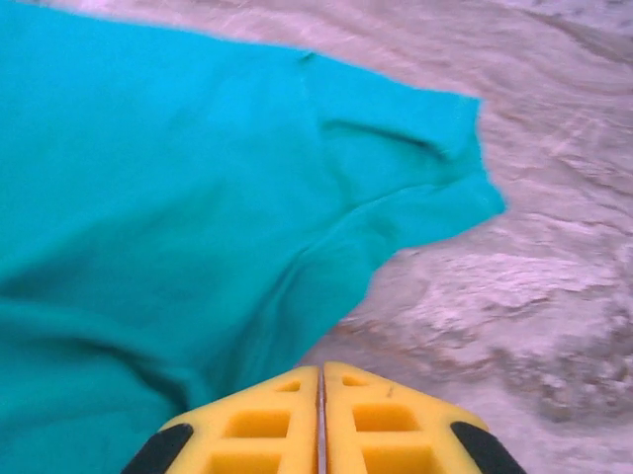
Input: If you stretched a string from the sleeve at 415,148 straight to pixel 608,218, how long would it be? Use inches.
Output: Approx. 6.1 inches
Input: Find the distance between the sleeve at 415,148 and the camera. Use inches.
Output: Approx. 10.5 inches
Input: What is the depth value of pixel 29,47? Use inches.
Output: Approx. 9.5 inches
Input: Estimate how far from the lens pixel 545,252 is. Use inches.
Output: Approx. 10.0 inches
